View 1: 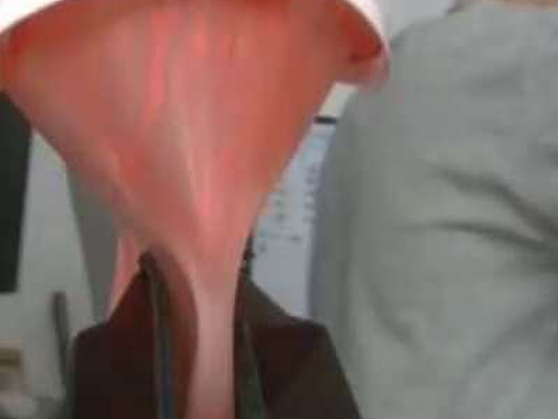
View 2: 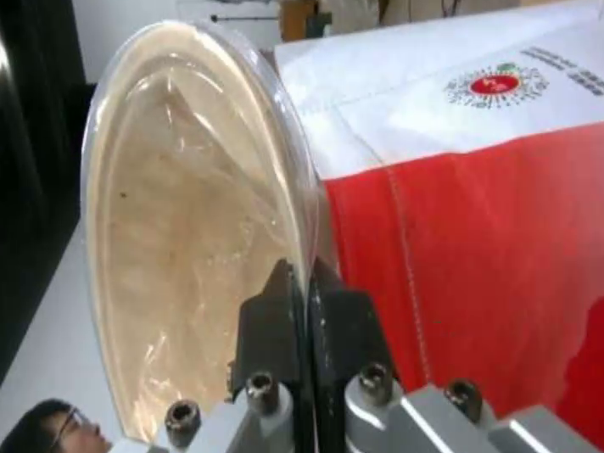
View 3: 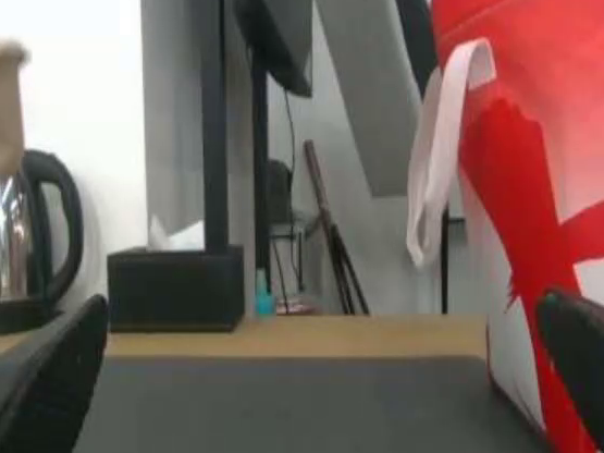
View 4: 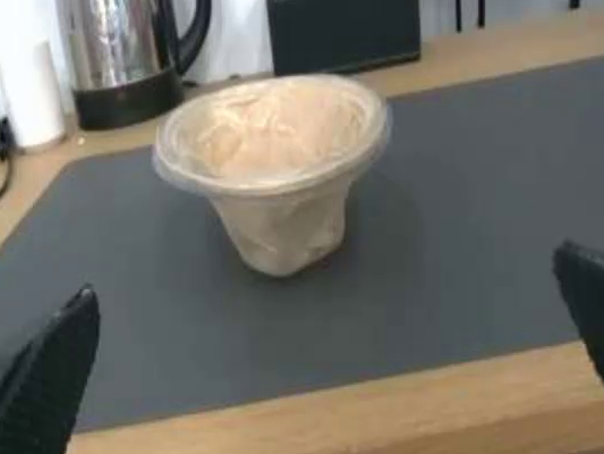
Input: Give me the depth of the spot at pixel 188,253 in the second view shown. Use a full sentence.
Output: The distance between the camera and the spot at pixel 188,253 in the second view shown comes out to 0.187 meters.
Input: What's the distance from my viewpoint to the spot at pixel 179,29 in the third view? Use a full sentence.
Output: The distance between the camera and the spot at pixel 179,29 in the third view comes out to 1.100 meters.
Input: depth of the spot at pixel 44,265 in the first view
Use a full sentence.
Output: Judging by eye, the spot at pixel 44,265 in the first view is 2.611 meters from the camera.
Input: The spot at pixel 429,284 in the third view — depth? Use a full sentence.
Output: From where the picture was taken, the spot at pixel 429,284 in the third view is about 3.346 meters away.
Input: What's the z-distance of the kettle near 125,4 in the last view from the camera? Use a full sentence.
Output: The distance between the lens and the kettle near 125,4 in the last view is 0.685 meters.
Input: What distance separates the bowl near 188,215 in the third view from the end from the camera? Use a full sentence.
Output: The estimated depth of the bowl near 188,215 in the third view from the end from the camera is 0.181 meters.
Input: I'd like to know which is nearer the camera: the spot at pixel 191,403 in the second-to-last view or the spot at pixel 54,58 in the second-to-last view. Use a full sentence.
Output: Between the spot at pixel 54,58 in the second-to-last view and the spot at pixel 191,403 in the second-to-last view, the nearer to the camera turns out to be the spot at pixel 191,403 in the second-to-last view.
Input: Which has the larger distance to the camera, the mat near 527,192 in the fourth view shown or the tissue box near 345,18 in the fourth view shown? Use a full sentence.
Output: As for the mat near 527,192 in the fourth view shown and the tissue box near 345,18 in the fourth view shown, the farther away is the tissue box.
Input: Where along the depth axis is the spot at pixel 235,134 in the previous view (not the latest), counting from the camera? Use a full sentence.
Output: The depth of the spot at pixel 235,134 in the previous view (not the latest) is 1.381 meters.
